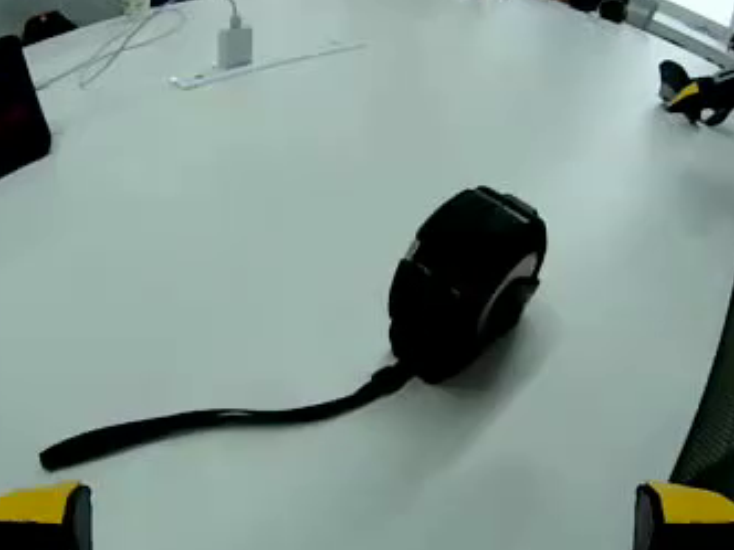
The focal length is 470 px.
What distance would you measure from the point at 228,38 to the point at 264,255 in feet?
1.229

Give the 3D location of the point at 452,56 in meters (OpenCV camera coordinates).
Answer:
(0.131, -0.340, 0.664)

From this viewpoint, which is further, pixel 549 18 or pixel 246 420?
pixel 549 18

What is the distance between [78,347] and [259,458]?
0.414 feet

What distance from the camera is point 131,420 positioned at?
0.201 meters

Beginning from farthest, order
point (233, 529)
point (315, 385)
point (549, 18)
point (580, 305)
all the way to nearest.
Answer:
point (549, 18), point (580, 305), point (315, 385), point (233, 529)

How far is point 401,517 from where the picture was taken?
18.2 centimetres

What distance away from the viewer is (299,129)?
1.413ft

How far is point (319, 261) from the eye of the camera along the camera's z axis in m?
0.295

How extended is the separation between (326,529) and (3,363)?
207mm

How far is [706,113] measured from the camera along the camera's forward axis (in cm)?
66.4

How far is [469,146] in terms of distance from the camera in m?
0.432

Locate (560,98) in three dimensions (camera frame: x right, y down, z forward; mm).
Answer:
(270, -248, 583)

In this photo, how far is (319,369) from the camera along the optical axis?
0.236 metres

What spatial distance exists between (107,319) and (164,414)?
0.078 m

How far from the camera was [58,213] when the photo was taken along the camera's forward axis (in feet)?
1.028

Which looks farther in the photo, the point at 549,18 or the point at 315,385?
the point at 549,18

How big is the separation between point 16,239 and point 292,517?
11.54 inches

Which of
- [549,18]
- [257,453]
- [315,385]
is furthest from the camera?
[549,18]

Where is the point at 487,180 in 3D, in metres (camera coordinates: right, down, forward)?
(0.104, -0.082, 0.391)

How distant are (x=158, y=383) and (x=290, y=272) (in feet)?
0.350

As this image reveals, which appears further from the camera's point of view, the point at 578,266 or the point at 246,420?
the point at 578,266

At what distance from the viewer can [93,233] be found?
299 millimetres
